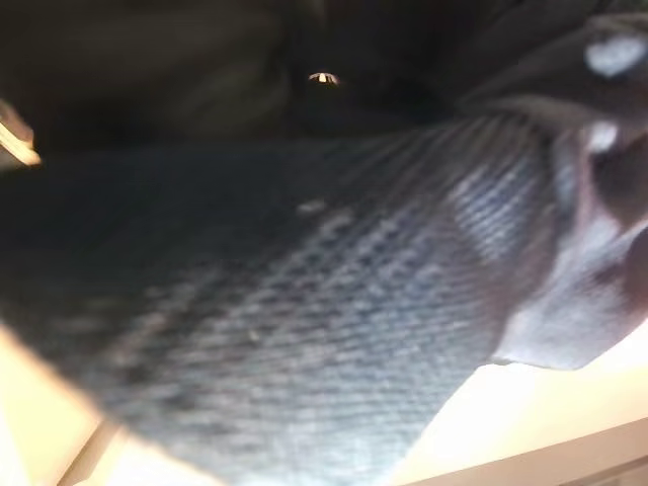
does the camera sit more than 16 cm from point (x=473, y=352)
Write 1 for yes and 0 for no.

0

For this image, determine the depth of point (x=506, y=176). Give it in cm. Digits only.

7.1

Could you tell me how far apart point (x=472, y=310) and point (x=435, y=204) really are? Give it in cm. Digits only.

2.4

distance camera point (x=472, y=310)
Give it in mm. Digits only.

68

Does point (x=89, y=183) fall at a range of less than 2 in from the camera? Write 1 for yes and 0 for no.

1

